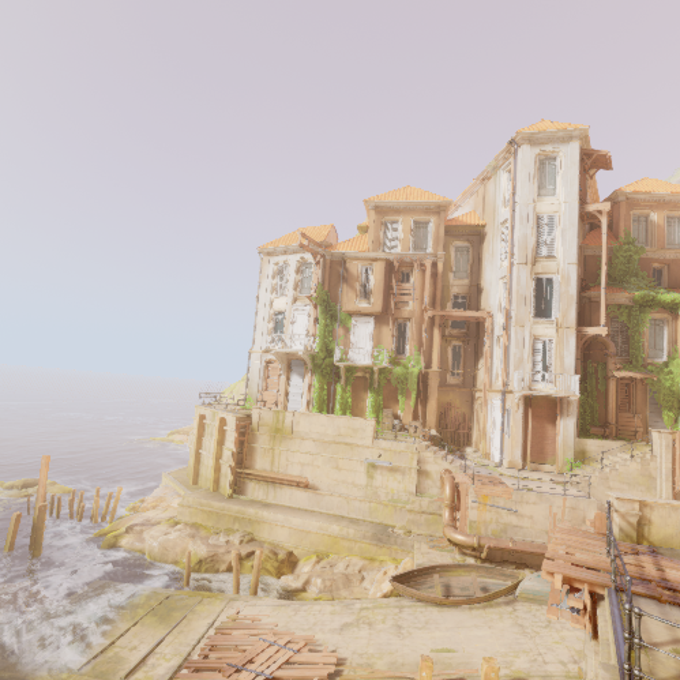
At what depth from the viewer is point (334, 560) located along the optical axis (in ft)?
73.6

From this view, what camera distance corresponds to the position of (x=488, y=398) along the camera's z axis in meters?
29.2

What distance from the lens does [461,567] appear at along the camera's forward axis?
19.0m

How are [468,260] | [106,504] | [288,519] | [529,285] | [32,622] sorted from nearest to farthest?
[32,622] → [288,519] → [529,285] → [106,504] → [468,260]

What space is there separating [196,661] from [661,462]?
22.8 m

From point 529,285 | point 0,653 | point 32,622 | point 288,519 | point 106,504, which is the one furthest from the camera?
point 106,504

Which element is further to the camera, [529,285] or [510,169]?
[510,169]

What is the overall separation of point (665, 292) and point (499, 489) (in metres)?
18.3

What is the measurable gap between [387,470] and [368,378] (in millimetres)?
8109

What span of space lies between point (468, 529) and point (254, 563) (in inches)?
404

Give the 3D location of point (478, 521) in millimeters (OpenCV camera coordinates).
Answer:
(6398, 8375, 20284)

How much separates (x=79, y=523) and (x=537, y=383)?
30930 millimetres

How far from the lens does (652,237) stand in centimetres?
3094

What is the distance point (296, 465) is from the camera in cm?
2668

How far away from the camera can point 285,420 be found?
89.6ft

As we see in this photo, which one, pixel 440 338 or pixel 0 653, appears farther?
pixel 440 338

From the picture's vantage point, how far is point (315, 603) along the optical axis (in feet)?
62.8

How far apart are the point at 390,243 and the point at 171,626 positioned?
26.6 metres

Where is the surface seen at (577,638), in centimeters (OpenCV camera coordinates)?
(800, 1009, 1492)

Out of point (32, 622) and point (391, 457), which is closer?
point (32, 622)

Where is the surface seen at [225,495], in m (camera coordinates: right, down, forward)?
(-7.30, 9.87, 27.46)

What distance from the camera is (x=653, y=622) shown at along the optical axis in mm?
7405

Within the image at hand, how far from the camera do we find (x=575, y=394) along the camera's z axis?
79.6 ft
